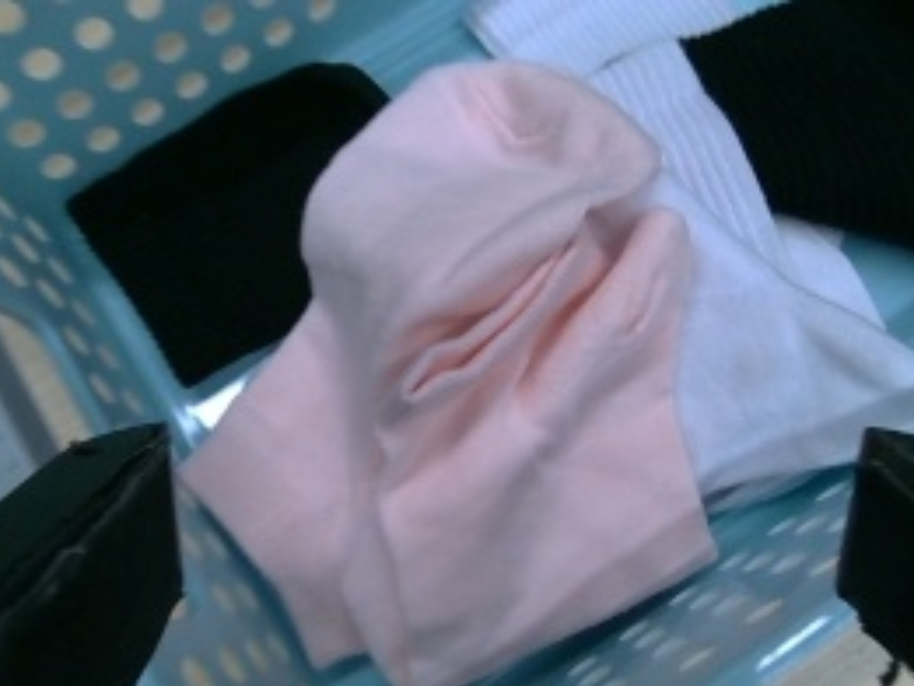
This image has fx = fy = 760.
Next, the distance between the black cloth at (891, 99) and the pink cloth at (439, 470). 0.159 metres
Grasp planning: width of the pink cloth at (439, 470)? 0.136 metres
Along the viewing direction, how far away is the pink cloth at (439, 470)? 0.179 metres
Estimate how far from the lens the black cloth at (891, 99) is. 0.204 metres
